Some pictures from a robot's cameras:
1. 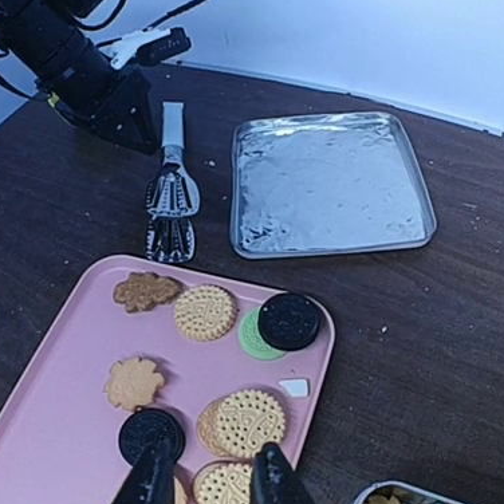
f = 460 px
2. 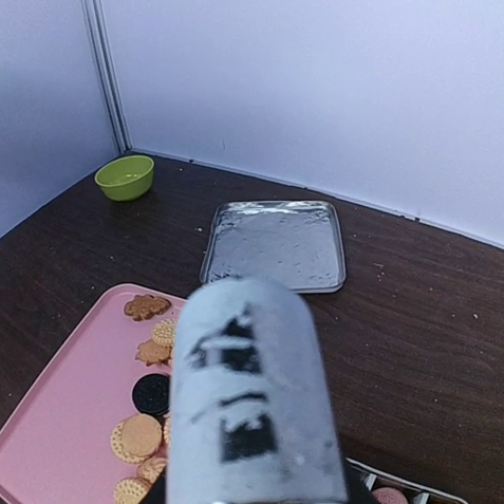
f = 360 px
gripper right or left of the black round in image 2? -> Right
